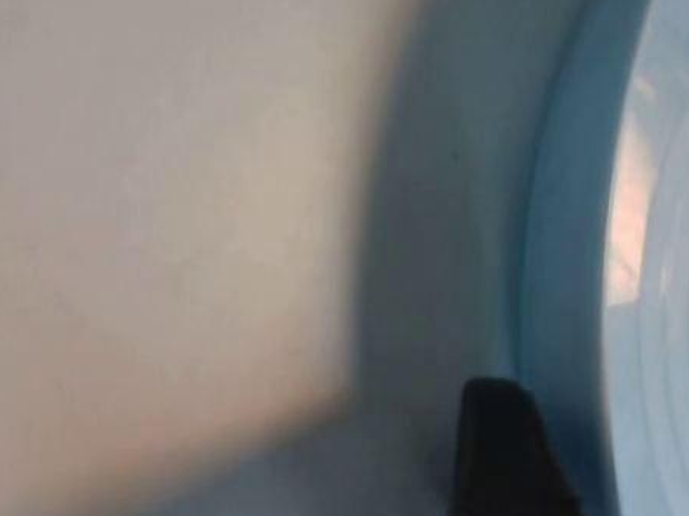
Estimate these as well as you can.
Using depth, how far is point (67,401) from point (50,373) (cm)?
0.3
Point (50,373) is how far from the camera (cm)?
9.7
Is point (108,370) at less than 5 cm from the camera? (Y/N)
N.
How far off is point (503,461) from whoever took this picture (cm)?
9.7
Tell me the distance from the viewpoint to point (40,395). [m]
0.096
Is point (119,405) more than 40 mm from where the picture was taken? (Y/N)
Y.
